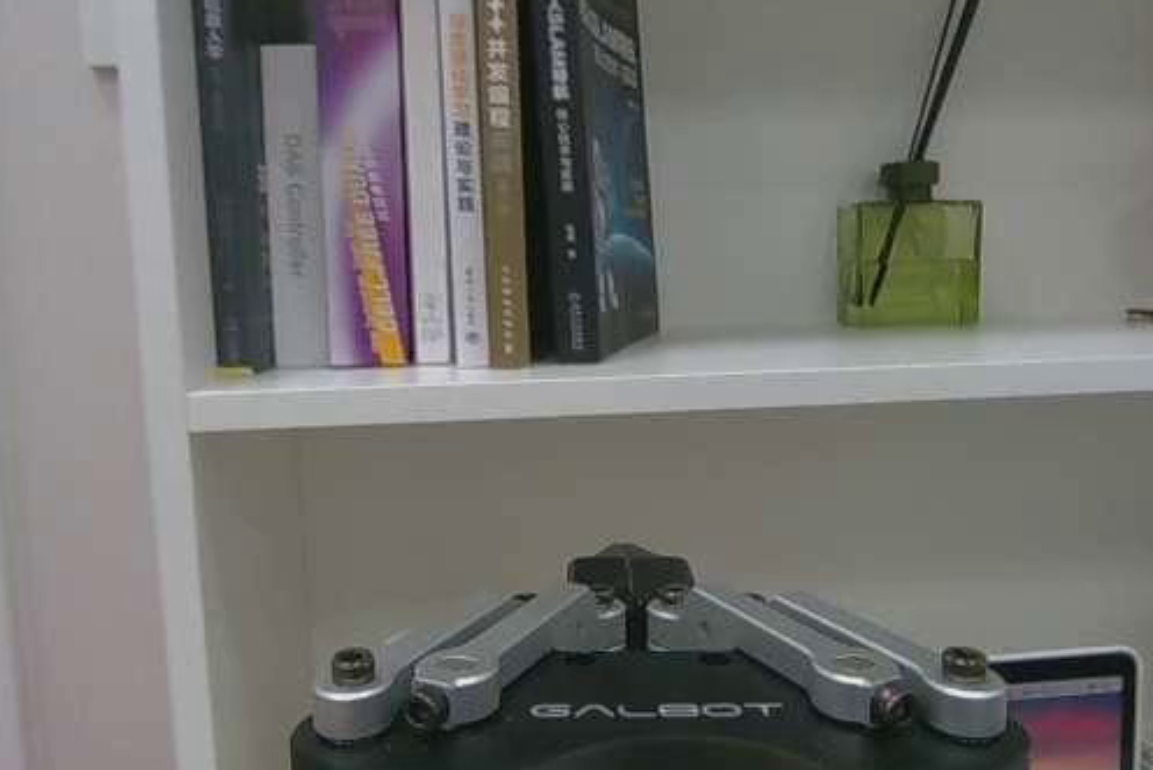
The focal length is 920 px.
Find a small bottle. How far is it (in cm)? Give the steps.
Pixel: (910, 250)
Endpoints: (838, 243), (979, 243)
Size in the image = 979 - 838 = 141 px
Physical size ≈ 9.9 cm
Depth = focal length · physical size / size in the image = 920 · 9.9 / 141 = 64.6 cm
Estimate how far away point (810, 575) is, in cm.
71.2
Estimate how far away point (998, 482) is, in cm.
71.8
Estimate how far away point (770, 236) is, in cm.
67.1
